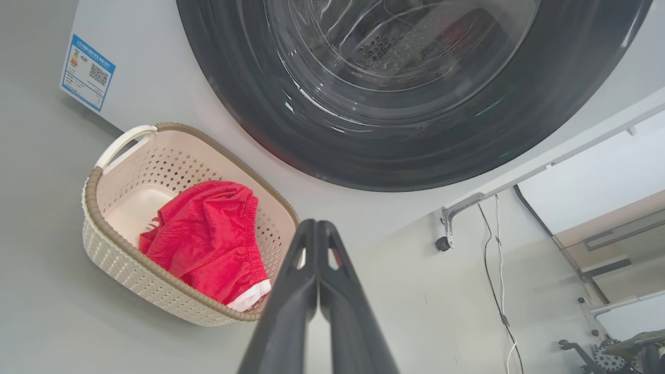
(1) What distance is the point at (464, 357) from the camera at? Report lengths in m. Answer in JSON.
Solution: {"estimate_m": 0.945}
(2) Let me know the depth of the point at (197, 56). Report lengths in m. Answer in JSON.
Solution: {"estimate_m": 0.356}
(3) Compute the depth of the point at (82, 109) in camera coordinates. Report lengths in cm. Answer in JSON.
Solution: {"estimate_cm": 47.0}
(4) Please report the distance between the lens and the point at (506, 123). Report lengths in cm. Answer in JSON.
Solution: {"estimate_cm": 36.8}
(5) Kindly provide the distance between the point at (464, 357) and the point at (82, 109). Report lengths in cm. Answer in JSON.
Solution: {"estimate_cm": 114.1}
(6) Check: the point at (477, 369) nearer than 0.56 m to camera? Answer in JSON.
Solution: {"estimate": false}
